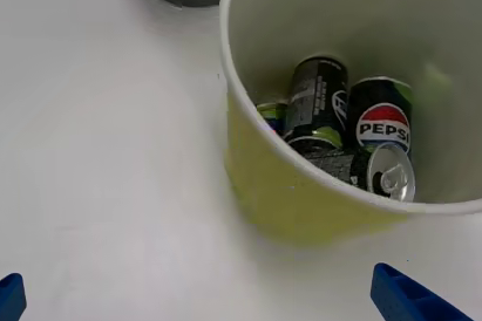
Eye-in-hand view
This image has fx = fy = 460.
<question>To grasp the can at <377, 110>, what opening width is needed?</question>
<answer>4.9 cm</answer>
